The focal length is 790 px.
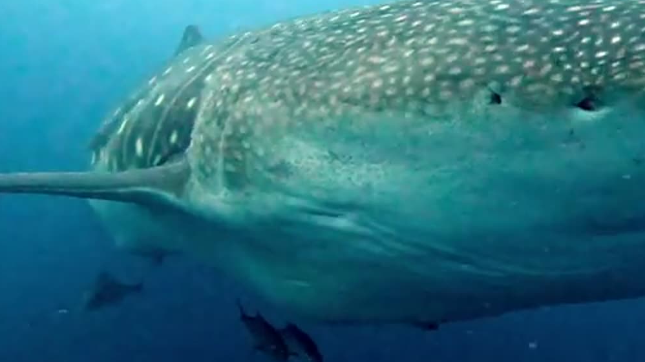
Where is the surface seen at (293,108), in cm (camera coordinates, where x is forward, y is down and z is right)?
(279, -26, -10)

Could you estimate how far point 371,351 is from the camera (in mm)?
9504

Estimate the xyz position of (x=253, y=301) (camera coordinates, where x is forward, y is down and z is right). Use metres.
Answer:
(8.49, 1.30, -0.75)

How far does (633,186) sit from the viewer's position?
6.59ft

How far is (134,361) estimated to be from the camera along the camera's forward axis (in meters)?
9.91

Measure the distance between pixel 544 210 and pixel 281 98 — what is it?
1.10m

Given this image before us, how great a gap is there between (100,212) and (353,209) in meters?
3.64

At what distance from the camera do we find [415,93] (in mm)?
2366

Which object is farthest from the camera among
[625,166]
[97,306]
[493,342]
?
[493,342]

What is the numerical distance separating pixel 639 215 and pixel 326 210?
1.05 metres

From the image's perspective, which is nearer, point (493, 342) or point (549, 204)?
point (549, 204)

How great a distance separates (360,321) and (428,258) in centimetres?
88

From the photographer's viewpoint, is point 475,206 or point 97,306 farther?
point 97,306

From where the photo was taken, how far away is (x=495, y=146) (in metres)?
2.15

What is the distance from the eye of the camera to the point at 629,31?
2173mm

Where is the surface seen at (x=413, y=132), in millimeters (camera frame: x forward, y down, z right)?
(2341, -144, 272)

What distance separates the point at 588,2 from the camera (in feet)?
8.46

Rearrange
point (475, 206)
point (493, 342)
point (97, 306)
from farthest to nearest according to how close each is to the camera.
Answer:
point (493, 342) > point (97, 306) > point (475, 206)

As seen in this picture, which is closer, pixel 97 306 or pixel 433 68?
pixel 433 68

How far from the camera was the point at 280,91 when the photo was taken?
2.94 meters

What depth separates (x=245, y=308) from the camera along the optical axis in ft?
29.9

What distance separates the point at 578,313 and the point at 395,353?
377 cm

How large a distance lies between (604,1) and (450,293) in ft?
4.02
